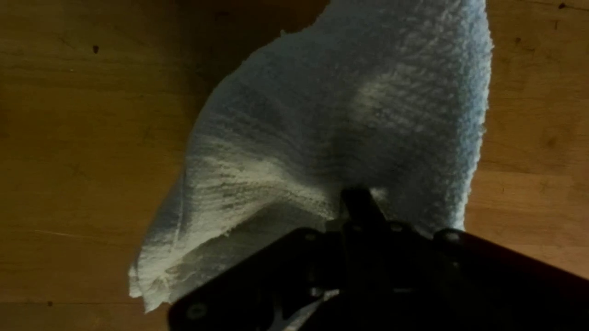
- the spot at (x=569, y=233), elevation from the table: 0 inches.
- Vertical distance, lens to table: 12 inches.
